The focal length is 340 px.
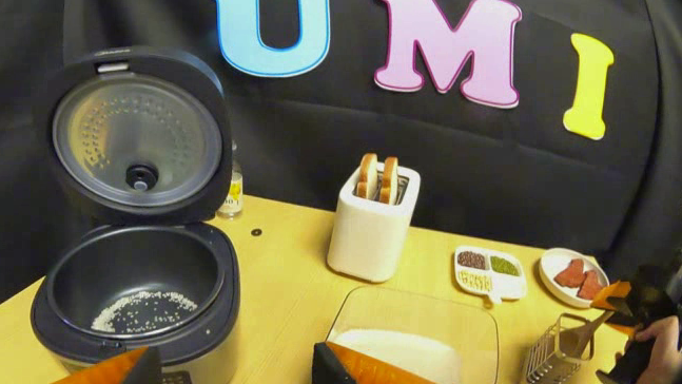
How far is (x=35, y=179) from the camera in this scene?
2.152 ft

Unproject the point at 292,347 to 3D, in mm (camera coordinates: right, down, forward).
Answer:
(-52, 235, 405)

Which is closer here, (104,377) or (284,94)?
(104,377)

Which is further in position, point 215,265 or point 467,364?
point 467,364

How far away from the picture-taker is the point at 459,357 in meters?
0.41

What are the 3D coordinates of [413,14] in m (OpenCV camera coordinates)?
(0.180, -0.404, 0.600)

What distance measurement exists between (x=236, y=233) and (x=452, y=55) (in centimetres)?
61.4

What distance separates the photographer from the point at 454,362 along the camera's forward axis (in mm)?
399

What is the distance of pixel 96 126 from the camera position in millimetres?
291

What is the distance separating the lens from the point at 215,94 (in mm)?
290

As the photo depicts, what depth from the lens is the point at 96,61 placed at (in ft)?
0.75

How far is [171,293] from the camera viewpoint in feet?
1.29

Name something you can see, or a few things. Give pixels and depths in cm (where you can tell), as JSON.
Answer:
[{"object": "divided dish", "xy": [487, 272], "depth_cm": 60.3}, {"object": "tray", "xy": [423, 329], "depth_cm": 46.1}, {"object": "small bottle", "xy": [234, 196]}, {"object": "rice cooker", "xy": [138, 305], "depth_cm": 36.0}, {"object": "chopstick holder", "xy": [549, 353]}, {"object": "plate", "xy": [551, 265]}]

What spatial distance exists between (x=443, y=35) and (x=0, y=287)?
1.34m

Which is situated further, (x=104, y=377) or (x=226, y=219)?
(x=226, y=219)

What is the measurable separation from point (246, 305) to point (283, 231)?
234mm

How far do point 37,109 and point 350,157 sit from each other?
2.016 feet

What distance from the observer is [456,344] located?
43.5 cm
